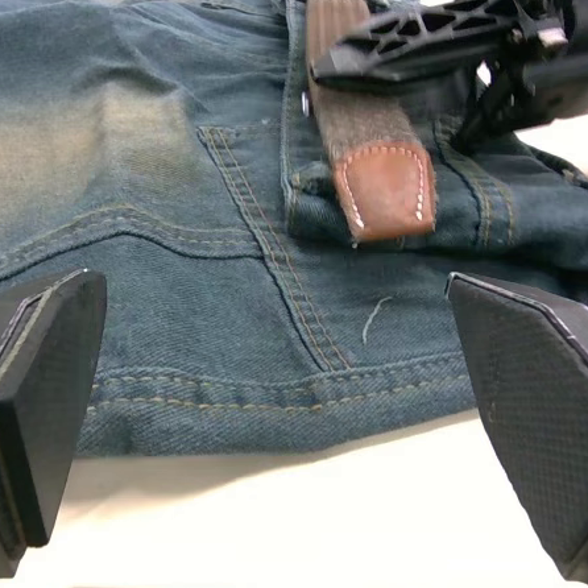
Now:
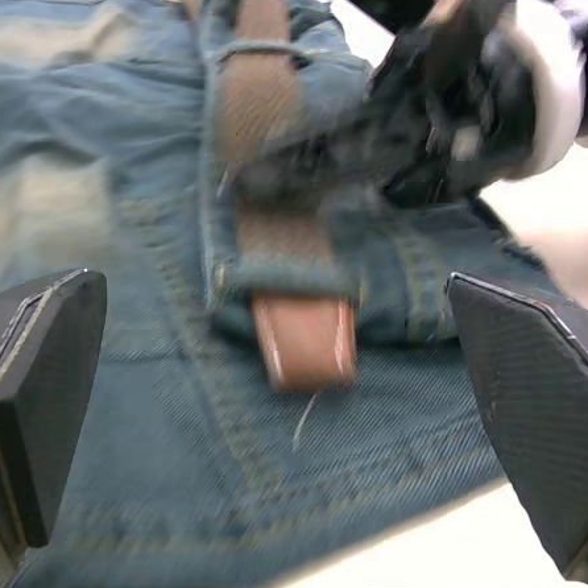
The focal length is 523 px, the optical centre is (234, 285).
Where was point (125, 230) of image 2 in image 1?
[204, 151]
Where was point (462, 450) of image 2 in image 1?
hidden
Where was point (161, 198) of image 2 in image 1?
[236, 126]
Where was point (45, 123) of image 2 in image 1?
[127, 51]
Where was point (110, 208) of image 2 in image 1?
[189, 132]
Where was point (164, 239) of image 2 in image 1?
[240, 160]
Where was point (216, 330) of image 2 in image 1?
[292, 237]
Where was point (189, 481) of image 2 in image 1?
[266, 359]
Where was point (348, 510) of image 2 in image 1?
[414, 392]
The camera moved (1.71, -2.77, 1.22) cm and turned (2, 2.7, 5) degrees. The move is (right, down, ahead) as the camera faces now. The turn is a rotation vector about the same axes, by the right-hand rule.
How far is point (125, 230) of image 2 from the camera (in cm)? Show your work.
Same point in image 1: (204, 151)
Lens distortion: small
Corrected for the turn = (204, 151) rotated by (-2, -2.7, -5) degrees = (169, 174)
Parallax in y = 174 - 230 = -56 px
Pixels from centre = 174 - 285 = -111 px
Depth = (focal length × move down - pixels from centre × move ahead) / parallax = (523 × (-2.77) - (-111) × 1.22) / (-56) = (-1448.71 - (-135.42)) / (-56) = -1313.29 / (-56) = 23.5 cm
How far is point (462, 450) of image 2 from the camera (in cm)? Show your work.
Same point in image 1: hidden, so can't triangulate
Depth ≈ 16.2 cm
